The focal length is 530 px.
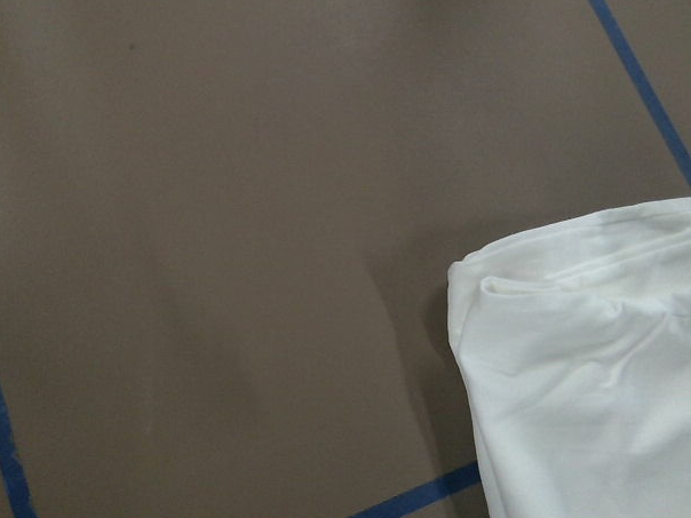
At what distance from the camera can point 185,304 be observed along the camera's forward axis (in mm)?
278

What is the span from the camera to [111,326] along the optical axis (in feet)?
0.899

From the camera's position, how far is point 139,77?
0.304m

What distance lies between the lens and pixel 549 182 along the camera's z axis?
0.305 m

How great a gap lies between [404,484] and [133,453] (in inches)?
5.33

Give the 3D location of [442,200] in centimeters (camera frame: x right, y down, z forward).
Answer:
(5.4, -3.3, 29.8)

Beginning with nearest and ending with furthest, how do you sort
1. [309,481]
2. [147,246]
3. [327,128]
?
[309,481]
[147,246]
[327,128]

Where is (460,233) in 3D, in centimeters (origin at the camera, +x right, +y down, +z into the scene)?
(6.4, -1.4, 29.4)

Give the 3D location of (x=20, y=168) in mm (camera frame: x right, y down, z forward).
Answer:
(-177, -49, 288)

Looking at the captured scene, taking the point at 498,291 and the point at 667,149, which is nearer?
the point at 498,291

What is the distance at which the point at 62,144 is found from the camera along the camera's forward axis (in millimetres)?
293

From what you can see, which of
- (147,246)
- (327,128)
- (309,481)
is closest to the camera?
(309,481)

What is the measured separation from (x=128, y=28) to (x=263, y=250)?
15.6 centimetres

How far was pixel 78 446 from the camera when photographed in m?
0.261

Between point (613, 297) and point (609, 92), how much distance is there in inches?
4.96

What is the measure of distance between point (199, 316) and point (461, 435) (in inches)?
5.84

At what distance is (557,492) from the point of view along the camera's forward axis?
0.267 metres

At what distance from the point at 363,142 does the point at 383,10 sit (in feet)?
0.286

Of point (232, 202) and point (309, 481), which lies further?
point (232, 202)

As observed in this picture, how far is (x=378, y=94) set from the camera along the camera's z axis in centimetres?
31.0

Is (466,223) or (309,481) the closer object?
(309,481)

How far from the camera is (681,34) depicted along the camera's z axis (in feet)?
1.093

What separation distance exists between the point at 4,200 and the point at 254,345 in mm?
157
